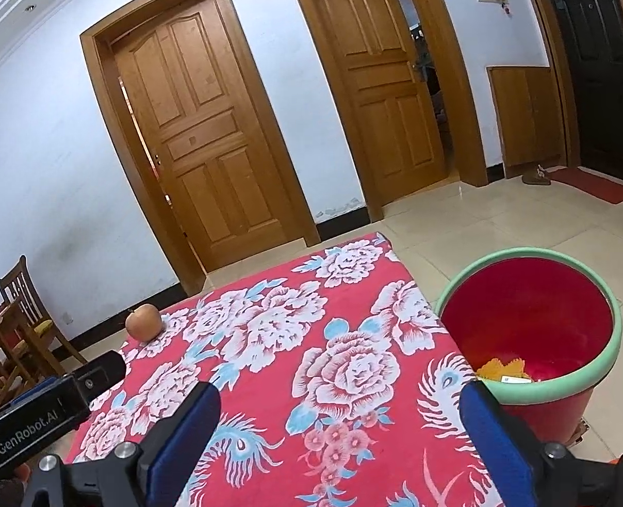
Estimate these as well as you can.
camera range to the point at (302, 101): 1.740 meters
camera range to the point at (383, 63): 1.981 meters
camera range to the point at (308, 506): 0.182 meters
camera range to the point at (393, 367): 0.284 meters
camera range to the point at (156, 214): 1.843 meters
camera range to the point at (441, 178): 2.403 meters
